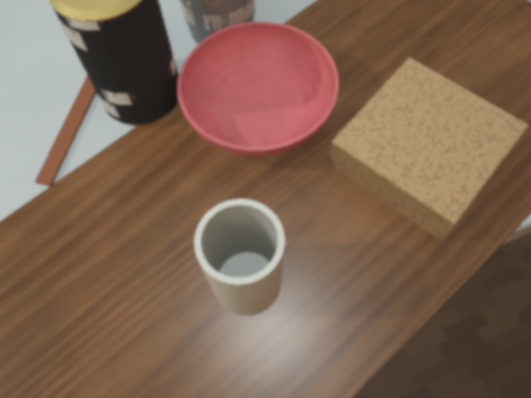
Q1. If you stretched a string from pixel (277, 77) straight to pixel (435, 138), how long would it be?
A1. 5 in

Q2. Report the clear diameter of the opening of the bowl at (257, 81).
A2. 5 in

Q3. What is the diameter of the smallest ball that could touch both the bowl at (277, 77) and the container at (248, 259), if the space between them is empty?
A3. 2 in

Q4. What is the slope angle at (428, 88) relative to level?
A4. 0°

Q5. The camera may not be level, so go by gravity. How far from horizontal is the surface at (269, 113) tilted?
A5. 0°

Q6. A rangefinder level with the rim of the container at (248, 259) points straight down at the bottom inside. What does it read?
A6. 3 in

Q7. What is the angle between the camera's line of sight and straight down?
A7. 26°

